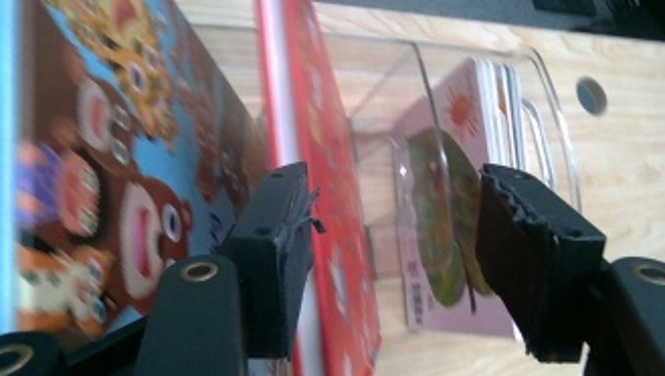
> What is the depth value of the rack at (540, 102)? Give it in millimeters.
285 millimeters.
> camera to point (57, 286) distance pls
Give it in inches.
3.4 inches.
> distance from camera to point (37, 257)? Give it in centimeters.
8.2 centimeters.
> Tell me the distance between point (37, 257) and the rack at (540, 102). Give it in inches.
11.3 inches.
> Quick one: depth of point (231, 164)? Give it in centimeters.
23.4 centimeters.
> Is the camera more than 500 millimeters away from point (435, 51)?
No.
